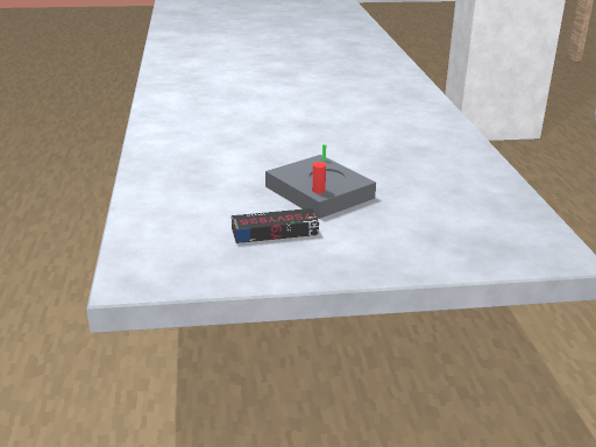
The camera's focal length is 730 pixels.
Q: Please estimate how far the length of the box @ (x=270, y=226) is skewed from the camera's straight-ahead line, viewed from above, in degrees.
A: Roughly 77 deg.
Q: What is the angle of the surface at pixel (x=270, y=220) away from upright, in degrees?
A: Roughly 88 deg.
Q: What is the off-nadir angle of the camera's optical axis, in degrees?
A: Roughly 61 deg.
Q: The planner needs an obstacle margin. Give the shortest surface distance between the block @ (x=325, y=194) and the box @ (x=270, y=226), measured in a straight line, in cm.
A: Roughly 1 cm.
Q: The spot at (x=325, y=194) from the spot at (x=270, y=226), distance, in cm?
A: Roughly 9 cm.
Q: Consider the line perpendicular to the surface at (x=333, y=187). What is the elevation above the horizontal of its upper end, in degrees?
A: Roughly 86 deg.
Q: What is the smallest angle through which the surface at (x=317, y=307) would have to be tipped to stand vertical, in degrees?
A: Roughly 0 deg.
